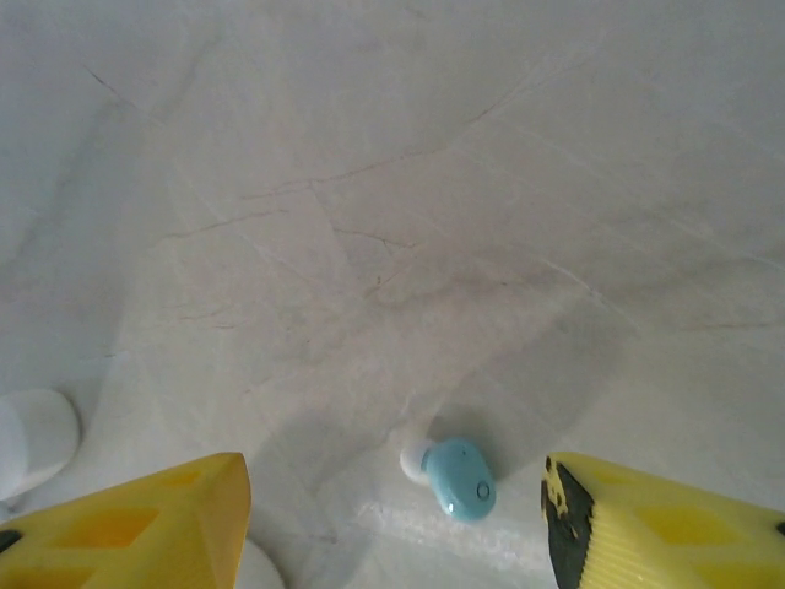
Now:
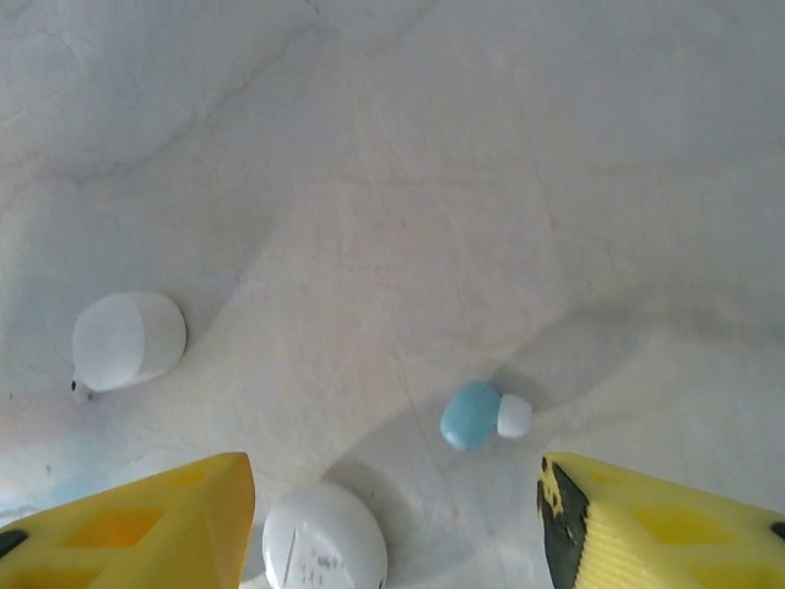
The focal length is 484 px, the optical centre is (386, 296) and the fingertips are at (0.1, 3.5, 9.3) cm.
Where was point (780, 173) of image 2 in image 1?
[490, 135]
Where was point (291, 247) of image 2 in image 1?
[143, 312]
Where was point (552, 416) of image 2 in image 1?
[382, 411]
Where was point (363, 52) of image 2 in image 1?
[157, 117]
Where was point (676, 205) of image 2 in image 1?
[424, 186]
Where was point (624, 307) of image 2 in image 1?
[411, 293]
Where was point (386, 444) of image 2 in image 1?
[263, 481]
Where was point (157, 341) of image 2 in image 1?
[42, 436]
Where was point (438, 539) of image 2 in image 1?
[325, 562]
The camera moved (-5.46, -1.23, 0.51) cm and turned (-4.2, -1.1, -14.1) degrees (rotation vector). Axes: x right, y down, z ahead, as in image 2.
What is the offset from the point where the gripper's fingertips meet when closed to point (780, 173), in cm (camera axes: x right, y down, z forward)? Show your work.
Same point in image 1: (490, 135)
Lens distortion: small
Corrected for the turn = (490, 135) rotated by (4.2, 1.1, 14.1) degrees = (544, 127)
Disparity in x = 544 − 780 = -236 px
Pixels from centre = 544 − 386 = 158 px
Depth = (focal length × move right − pixels from centre × move ahead) / disparity = (484 × (-5.46) − 158 × 0.51) / (-236) = (-2642.64 − 80.58) / (-236) = -2723.22 / (-236) = 11.5 cm
Right of the camera ≈ 9.5 cm
Down from the camera ≈ -3.0 cm
Offset = (right, down, depth) − fingertips = (9.5, -3.0, 11.5) − (0.1, 3.5, 9.3) = (9.4, -6.5, 2.2) cm
Between the fingers? no
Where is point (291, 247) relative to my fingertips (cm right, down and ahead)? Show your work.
Same point in image 1: (143, 312)
Lens distortion: small
Corrected for the turn = (143, 312) rotated by (4.2, 1.1, 14.1) degrees = (161, 219)
Disparity in x = 161 − 291 = -130 px
Pixels from centre = 161 − 386 = -225 px
Depth = (focal length × move right − pixels from centre × move ahead) / disparity = (484 × (-5.46) − (-225) × 0.51) / (-130) = (-2642.64 − (-114.75)) / (-130) = -2527.89 / (-130) = 19.4 cm
Right of the camera = (x − centre x) × depth / focal length = (291 − 386) × 19.4 / 484 = -3.8 cm
Down from the camera = (y − centre y) × depth / focal length = (247 − 296) × 19.4 / 484 = -2.0 cm
Offset = (right, down, depth) − fingertips = (-3.8, -2.0, 19.4) − (0.1, 3.5, 9.3) = (-3.9, -5.5, 10.1) cm
Between the fingers? no
